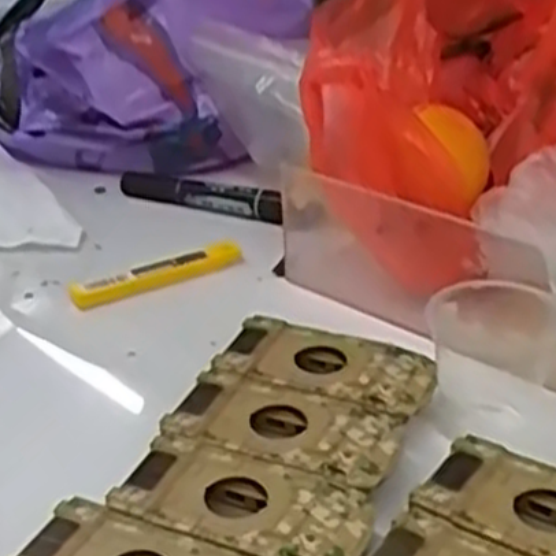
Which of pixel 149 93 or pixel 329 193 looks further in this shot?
pixel 149 93

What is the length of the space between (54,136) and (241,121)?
0.132 m

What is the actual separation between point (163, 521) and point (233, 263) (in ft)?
0.812

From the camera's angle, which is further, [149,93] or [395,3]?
[149,93]

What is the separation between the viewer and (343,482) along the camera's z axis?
0.389 meters

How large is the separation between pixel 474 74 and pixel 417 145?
12.7cm

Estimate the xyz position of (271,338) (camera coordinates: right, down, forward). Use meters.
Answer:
(-0.003, 0.029, 0.474)

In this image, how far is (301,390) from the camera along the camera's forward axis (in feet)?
1.444

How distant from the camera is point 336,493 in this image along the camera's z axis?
1.256 feet

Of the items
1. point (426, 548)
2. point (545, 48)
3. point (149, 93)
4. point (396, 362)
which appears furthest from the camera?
point (149, 93)

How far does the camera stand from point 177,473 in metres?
0.391

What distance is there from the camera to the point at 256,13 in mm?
710

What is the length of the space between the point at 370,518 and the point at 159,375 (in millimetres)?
250

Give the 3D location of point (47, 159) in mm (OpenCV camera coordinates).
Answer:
(-163, -83, 704)

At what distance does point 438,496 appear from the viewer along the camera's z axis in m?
0.376

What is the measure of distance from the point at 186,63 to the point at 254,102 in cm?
6.0

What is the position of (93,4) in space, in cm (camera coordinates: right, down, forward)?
(-11.4, -16.8, 62.8)

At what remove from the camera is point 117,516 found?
0.367 m

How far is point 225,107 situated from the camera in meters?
0.673

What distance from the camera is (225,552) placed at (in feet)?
1.155

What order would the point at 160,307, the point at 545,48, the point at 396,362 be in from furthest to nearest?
the point at 160,307 → the point at 545,48 → the point at 396,362

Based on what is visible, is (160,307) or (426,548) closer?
(426,548)

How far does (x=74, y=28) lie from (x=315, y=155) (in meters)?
0.196
